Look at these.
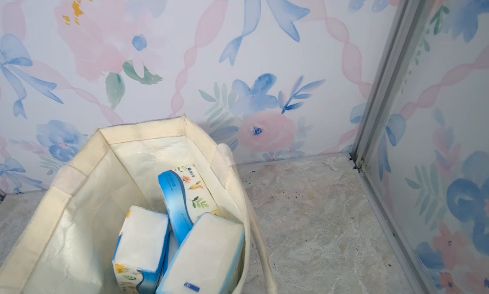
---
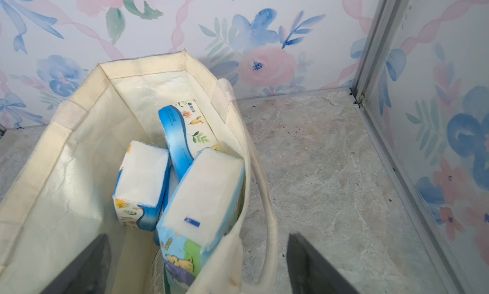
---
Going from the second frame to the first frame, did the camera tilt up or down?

Up

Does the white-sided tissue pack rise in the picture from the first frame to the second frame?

Yes

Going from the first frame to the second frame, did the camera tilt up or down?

Down

